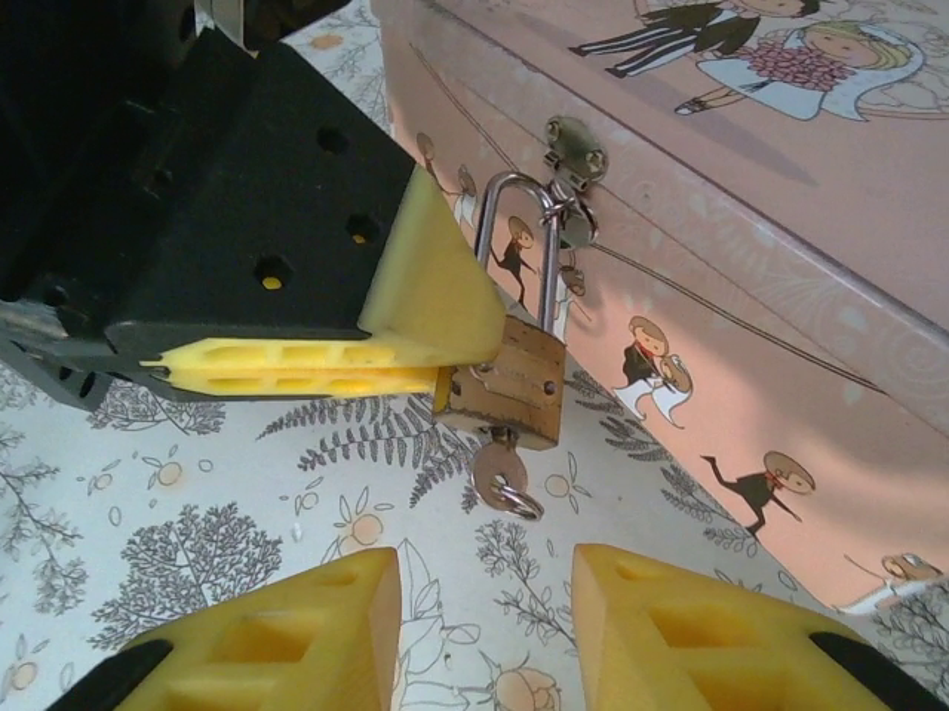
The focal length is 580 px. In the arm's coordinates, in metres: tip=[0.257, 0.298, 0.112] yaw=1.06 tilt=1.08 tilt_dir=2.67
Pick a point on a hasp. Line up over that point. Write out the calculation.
Hasp: at (571, 156)
Going straight down, the gripper lands at: (512, 666)
Gap right in the image: about 0.025 m
Gap up in the image: about 0.101 m
Image right, in the arm's axes = (cos(yaw), sin(yaw)) = (cos(1.06), sin(1.06)) = (0.489, 0.872)
Image up, in the arm's axes = (-sin(yaw), cos(yaw)) = (-0.872, 0.489)
Move = gap right * image right + gap up * image up = 0.025 * (0.489, 0.872) + 0.101 * (-0.872, 0.489) = (-0.076, 0.071) m
Target = tip + move = (0.257, 0.298) + (-0.076, 0.071) = (0.181, 0.369) m
Length of the move = sqrt((-0.076)^2 + 0.071^2) = 0.104 m
Lined up before the move (within 0.02 m)? 0.104 >= 0.02, so no
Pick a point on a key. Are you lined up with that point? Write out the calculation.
Key: at (501, 471)
Going straight down, the gripper lands at: (512, 666)
Gap right in the image: about 0.003 m
Gap up in the image: about 0.028 m
Image right, in the arm's axes = (cos(yaw), sin(yaw)) = (cos(1.06), sin(1.06)) = (0.489, 0.872)
Image up, in the arm's axes = (-sin(yaw), cos(yaw)) = (-0.872, 0.489)
Move = gap right * image right + gap up * image up = 0.003 * (0.489, 0.872) + 0.028 * (-0.872, 0.489) = (-0.023, 0.016) m
Target = tip + move = (0.257, 0.298) + (-0.023, 0.016) = (0.234, 0.314) m
Length of the move = sqrt((-0.023)^2 + 0.016^2) = 0.028 m
Lined up (within 0.02 m)? 0.028 >= 0.02, so no
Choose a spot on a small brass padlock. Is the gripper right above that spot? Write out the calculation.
Small brass padlock: at (512, 388)
Going straight down, the gripper lands at: (512, 666)
Gap right in the image: about 0.006 m
Gap up in the image: about 0.042 m
Image right, in the arm's axes = (cos(yaw), sin(yaw)) = (cos(1.06), sin(1.06)) = (0.489, 0.872)
Image up, in the arm's axes = (-sin(yaw), cos(yaw)) = (-0.872, 0.489)
Move = gap right * image right + gap up * image up = 0.006 * (0.489, 0.872) + 0.042 * (-0.872, 0.489) = (-0.034, 0.026) m
Target = tip + move = (0.257, 0.298) + (-0.034, 0.026) = (0.223, 0.324) m
Length of the move = sqrt((-0.034)^2 + 0.026^2) = 0.043 m
Lined up (within 0.02 m)? 0.043 >= 0.02, so no
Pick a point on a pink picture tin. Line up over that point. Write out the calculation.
Pink picture tin: at (773, 222)
Going straight down, the gripper lands at: (512, 666)
Gap right in the image: about 0.059 m
Gap up in the image: about 0.061 m
Image right, in the arm's axes = (cos(yaw), sin(yaw)) = (cos(1.06), sin(1.06)) = (0.489, 0.872)
Image up, in the arm's axes = (-sin(yaw), cos(yaw)) = (-0.872, 0.489)
Move = gap right * image right + gap up * image up = 0.059 * (0.489, 0.872) + 0.061 * (-0.872, 0.489) = (-0.024, 0.081) m
Target = tip + move = (0.257, 0.298) + (-0.024, 0.081) = (0.233, 0.379) m
Length of the move = sqrt((-0.024)^2 + 0.081^2) = 0.084 m
Lined up before the move (within 0.02 m)? 0.084 >= 0.02, so no
